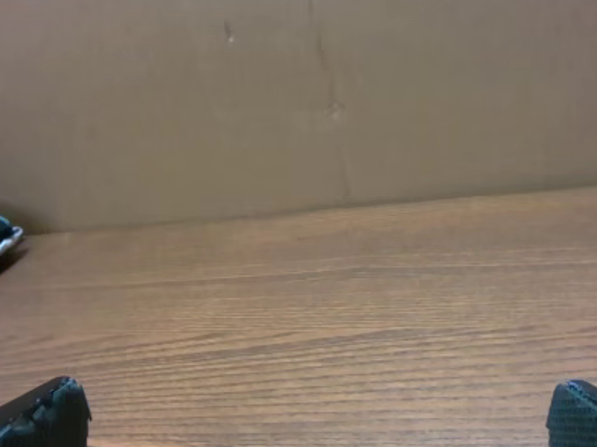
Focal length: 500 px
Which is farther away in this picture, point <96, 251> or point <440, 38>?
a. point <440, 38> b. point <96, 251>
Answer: b
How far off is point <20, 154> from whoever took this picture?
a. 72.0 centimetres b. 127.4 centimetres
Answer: a
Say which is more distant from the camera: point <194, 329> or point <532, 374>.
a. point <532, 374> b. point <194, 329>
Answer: b
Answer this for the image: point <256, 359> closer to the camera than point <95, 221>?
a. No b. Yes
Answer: b
